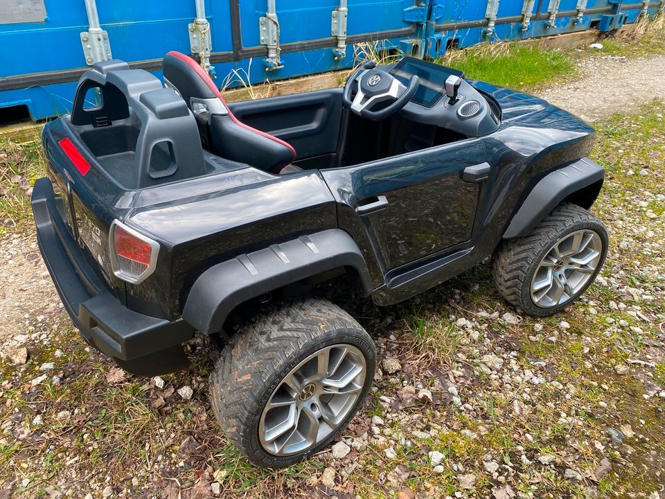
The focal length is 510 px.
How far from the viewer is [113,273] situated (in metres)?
1.84

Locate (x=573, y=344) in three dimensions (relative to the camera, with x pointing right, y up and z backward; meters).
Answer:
(1.39, -0.55, -2.93)

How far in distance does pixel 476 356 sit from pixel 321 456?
1.07 m

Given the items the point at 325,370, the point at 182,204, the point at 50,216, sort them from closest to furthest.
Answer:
the point at 182,204
the point at 325,370
the point at 50,216

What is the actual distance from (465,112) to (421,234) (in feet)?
2.27

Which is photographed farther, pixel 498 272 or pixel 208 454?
pixel 498 272

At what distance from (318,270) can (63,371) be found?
160cm

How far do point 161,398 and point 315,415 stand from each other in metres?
0.85

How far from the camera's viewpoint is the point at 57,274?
7.23 ft

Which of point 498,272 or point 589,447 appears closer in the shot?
point 589,447

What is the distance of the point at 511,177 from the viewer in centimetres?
261

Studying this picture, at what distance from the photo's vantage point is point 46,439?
7.54ft

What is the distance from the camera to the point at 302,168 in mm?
3330

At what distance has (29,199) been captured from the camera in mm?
4121

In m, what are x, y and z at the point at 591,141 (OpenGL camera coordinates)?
(1.49, 0.62, -2.93)

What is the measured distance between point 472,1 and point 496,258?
5.66 metres

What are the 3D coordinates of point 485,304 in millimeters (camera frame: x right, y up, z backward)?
(960, -345, -3184)

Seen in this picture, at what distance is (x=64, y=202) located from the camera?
2.29m

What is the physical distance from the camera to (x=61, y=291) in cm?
212

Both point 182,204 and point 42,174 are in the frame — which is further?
point 42,174

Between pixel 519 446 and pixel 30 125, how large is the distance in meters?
4.57

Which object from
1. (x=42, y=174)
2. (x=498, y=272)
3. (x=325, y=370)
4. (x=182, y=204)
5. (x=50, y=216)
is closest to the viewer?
(x=182, y=204)

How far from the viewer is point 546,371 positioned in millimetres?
2744
